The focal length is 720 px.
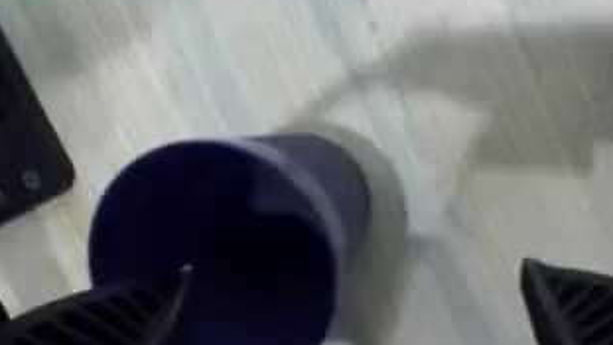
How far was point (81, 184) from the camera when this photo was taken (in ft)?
1.105

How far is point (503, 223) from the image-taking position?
284 mm

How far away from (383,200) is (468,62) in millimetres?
65

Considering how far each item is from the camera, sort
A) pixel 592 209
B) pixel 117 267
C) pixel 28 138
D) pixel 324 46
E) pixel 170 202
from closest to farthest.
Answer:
pixel 117 267 < pixel 170 202 < pixel 592 209 < pixel 324 46 < pixel 28 138

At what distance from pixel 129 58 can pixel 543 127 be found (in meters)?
0.176

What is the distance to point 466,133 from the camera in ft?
0.927

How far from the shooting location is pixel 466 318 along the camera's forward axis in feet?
0.964

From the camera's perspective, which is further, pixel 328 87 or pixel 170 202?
pixel 328 87

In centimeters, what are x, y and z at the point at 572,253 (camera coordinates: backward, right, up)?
(-27.7, 10.5, -3.2)

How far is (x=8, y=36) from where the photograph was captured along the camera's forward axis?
0.335 meters

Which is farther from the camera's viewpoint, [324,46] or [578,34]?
[324,46]

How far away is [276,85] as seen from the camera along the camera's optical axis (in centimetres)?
30.2

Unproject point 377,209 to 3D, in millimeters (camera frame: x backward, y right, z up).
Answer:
(-298, 30, -16)

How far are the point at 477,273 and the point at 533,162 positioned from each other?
50mm

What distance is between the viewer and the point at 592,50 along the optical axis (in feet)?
0.870

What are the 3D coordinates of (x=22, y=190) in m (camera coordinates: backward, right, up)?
(-0.334, -0.128, -0.008)

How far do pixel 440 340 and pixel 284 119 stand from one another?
0.114 m

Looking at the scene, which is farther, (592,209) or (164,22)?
(164,22)

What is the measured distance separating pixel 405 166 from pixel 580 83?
74 millimetres

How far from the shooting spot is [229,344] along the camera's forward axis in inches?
9.22

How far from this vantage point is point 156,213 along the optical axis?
9.49 inches

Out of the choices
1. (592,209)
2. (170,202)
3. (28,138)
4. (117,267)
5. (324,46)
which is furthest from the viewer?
(28,138)

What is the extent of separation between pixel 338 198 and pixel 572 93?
0.105m
